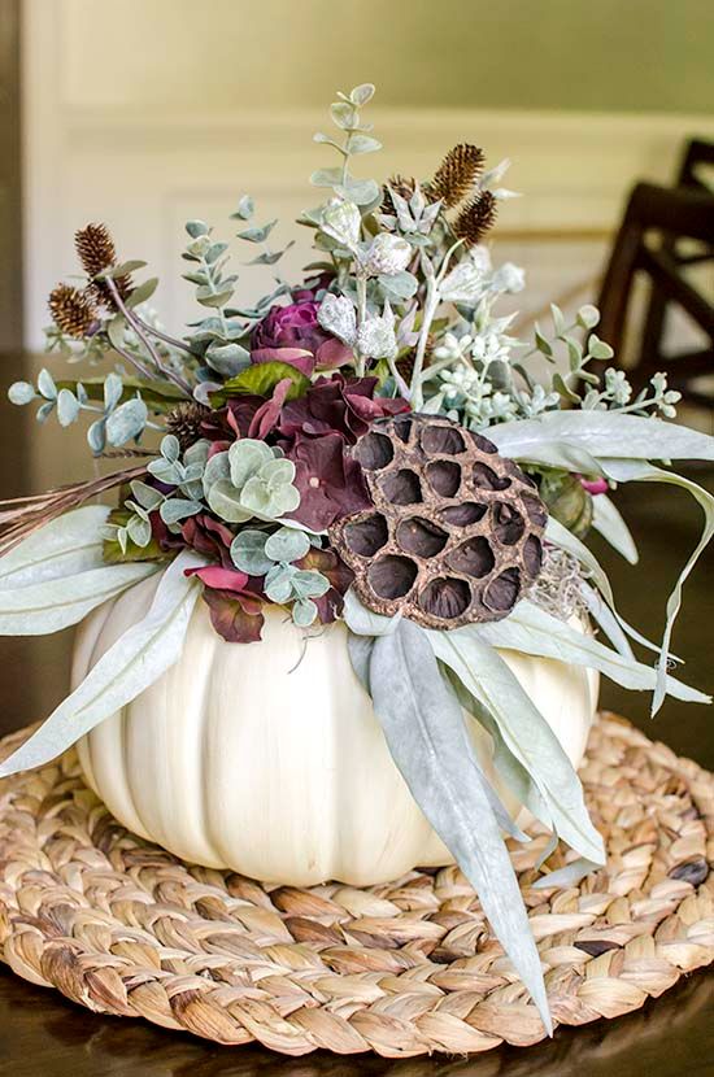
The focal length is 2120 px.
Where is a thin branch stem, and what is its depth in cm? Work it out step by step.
Position in the image: (146, 340)
Opposite edges: (105, 278), (188, 396)
Span in pixels = sqrt((188 - 105)^2 + (396 - 278)^2) = 144 px
True span: about 7.1 cm
Depth = focal length * true span / span in pixels = 2120 * 7.1 / 144 = 104.5 cm
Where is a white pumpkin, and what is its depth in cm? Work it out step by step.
Position in the image: (279, 753)
Opposite edges: (85, 737), (579, 761)
Span in pixels = sqrt((579 - 85)^2 + (761 - 737)^2) = 495 px
True span: about 22.9 cm
Depth = focal length * true span / span in pixels = 2120 * 22.9 / 495 = 98.1 cm
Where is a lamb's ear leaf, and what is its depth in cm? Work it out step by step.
Position in the image: (452, 788)
Opposite edges: (386, 636), (549, 1029)
Span in pixels = sqrt((549 - 386)^2 + (1029 - 636)^2) = 425 px
True span: about 18.4 cm
Depth = focal length * true span / span in pixels = 2120 * 18.4 / 425 = 91.8 cm
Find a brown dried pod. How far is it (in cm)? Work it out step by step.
Position in the image: (442, 526)
Opposite edges: (384, 419), (491, 619)
Span in pixels = sqrt((491 - 384)^2 + (619 - 419)^2) = 227 px
True span: about 10.3 cm
Depth = focal length * true span / span in pixels = 2120 * 10.3 / 227 = 96.2 cm
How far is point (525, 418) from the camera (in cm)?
105.2
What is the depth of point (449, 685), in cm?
96.7
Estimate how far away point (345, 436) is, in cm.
96.3
